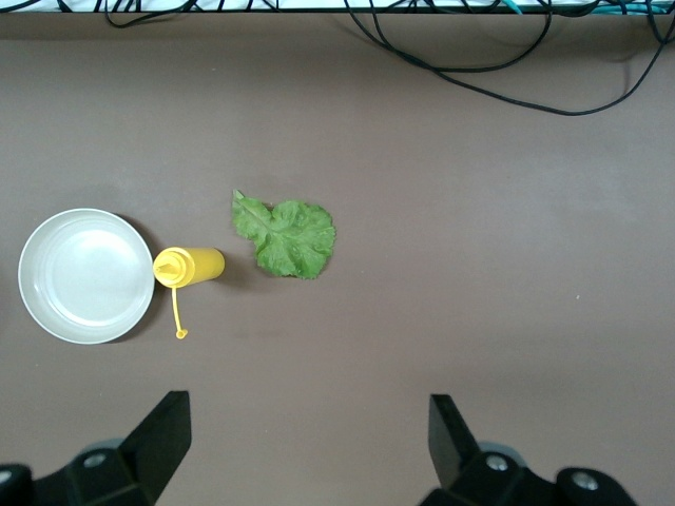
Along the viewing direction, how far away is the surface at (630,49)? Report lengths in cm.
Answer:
60.3 centimeters
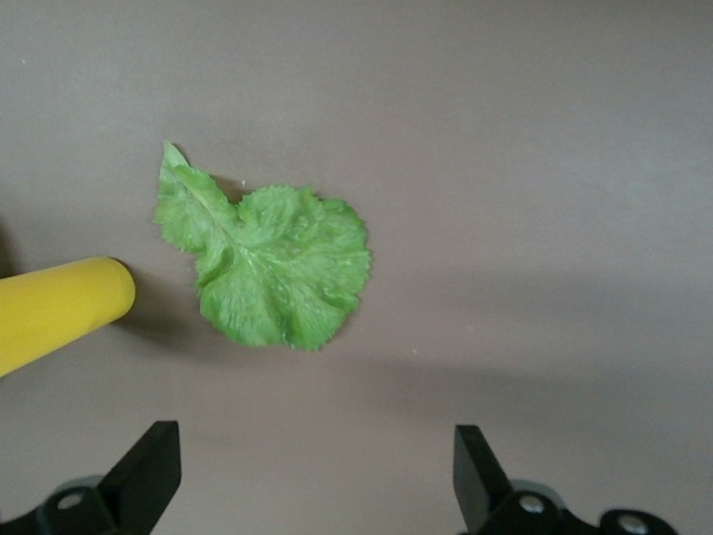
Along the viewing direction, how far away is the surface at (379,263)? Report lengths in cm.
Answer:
33.0 centimeters
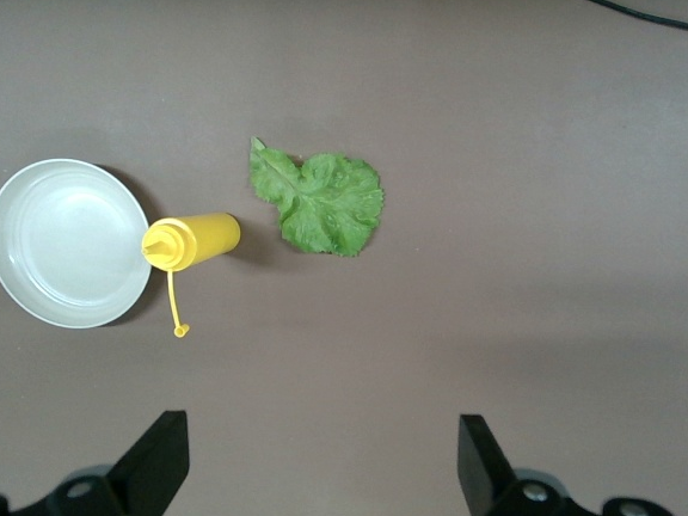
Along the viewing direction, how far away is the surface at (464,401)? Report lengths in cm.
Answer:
54.9 centimeters
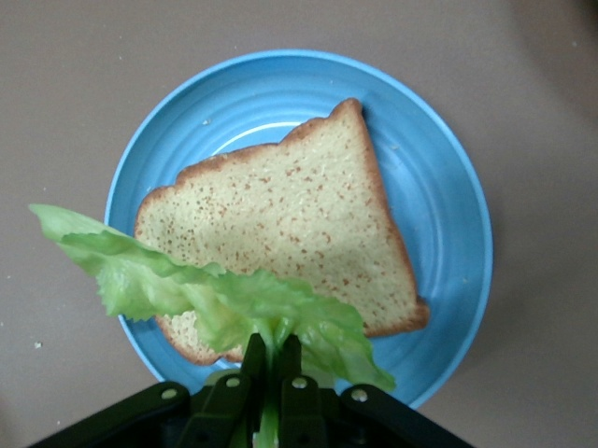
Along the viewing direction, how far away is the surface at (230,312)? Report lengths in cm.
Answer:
14.5 centimeters
